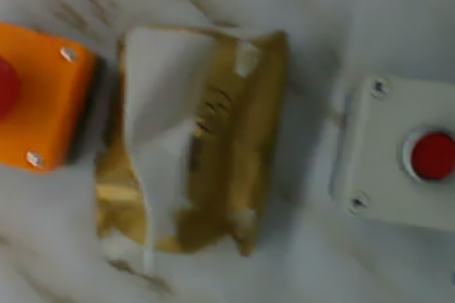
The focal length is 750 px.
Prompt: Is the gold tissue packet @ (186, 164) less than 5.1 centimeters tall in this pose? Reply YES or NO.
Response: NO

